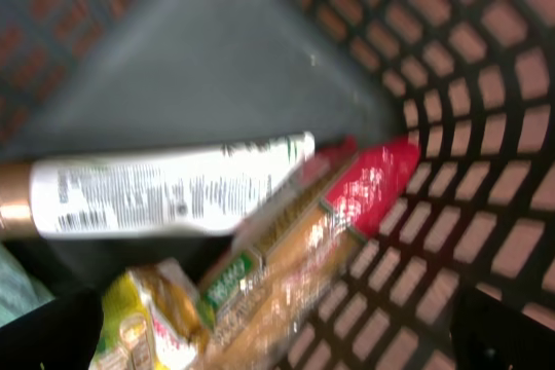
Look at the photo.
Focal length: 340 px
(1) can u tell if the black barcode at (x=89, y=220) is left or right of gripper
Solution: Left.
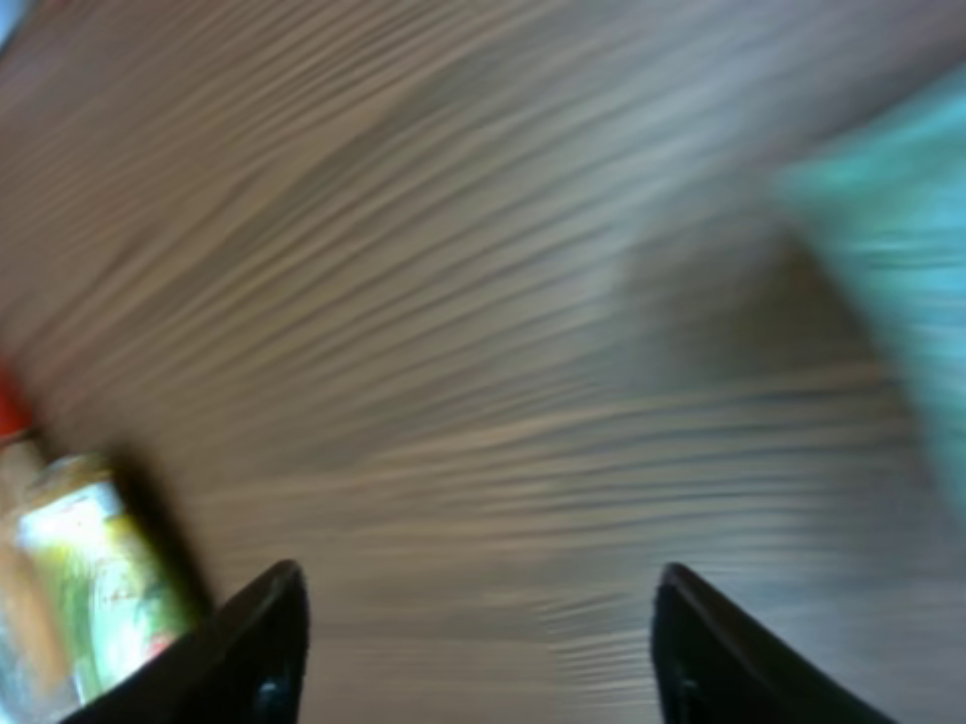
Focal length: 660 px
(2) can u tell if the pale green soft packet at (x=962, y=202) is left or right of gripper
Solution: Right.
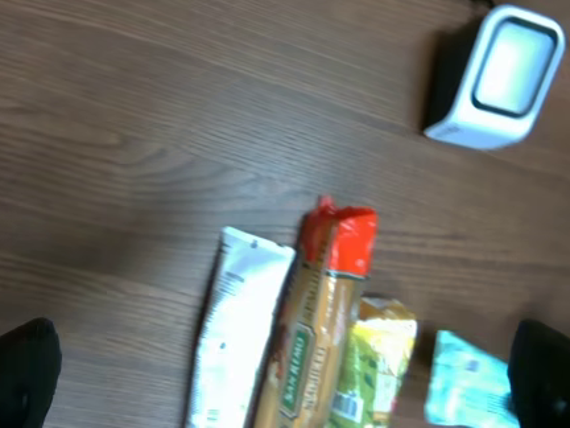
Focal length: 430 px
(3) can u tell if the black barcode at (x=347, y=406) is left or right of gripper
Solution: Right.
